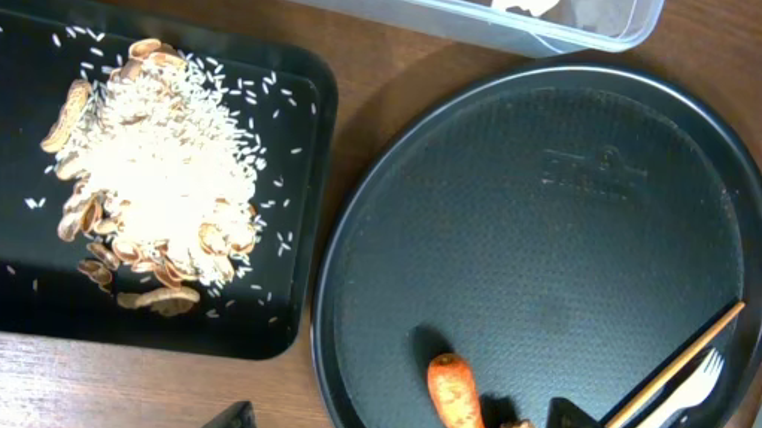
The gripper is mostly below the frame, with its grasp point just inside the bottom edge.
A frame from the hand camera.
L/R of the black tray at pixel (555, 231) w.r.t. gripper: right
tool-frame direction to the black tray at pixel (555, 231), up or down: down
